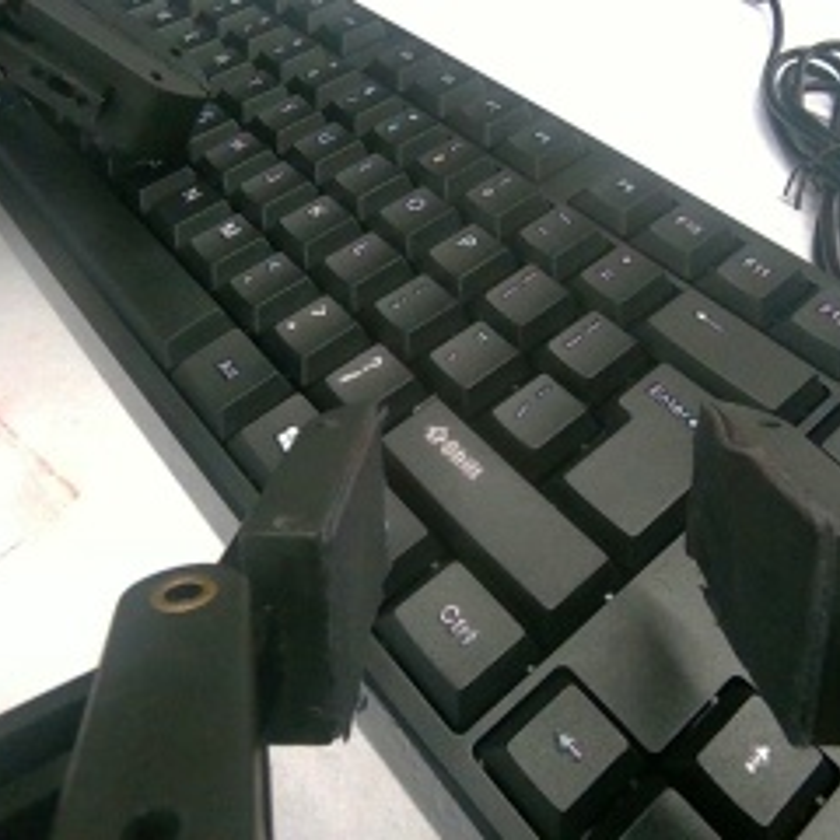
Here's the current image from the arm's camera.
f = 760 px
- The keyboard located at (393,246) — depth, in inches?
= 7.0
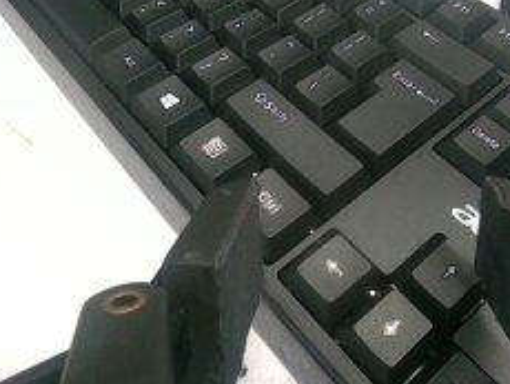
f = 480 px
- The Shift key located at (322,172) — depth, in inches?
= 5.1
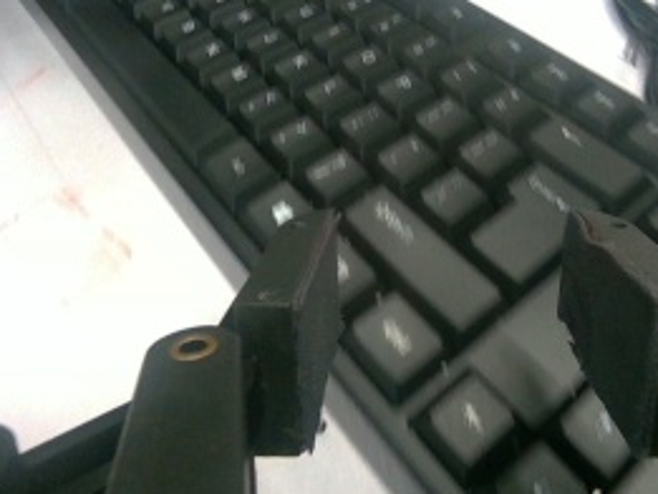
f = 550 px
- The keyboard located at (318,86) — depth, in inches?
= 7.0
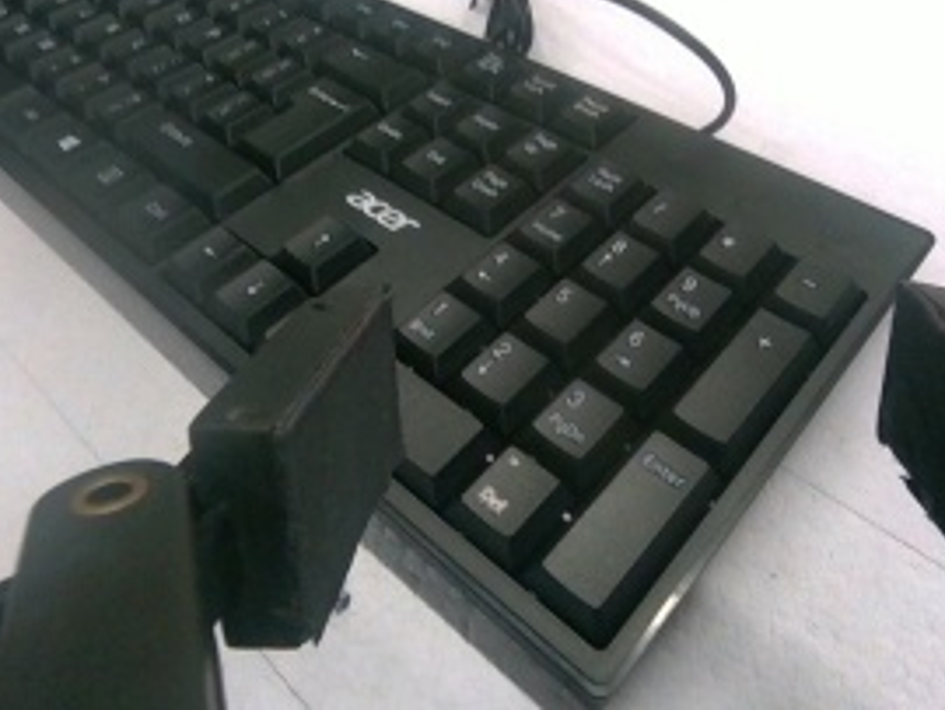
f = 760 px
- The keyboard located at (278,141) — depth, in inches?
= 8.1
